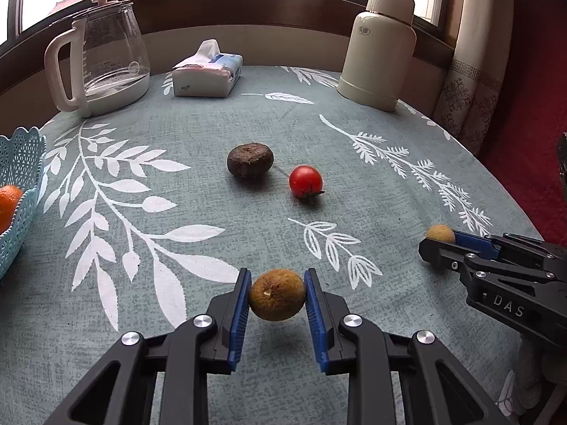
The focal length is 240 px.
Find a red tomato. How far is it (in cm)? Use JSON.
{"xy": [306, 181], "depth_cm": 18.4}
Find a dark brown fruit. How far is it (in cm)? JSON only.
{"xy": [250, 160], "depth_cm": 19.0}
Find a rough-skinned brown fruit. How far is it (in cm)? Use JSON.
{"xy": [276, 294], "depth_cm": 10.3}
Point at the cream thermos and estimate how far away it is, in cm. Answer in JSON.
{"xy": [380, 45], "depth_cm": 30.7}
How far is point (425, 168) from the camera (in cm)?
26.6
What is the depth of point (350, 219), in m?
0.187
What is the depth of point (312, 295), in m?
0.098
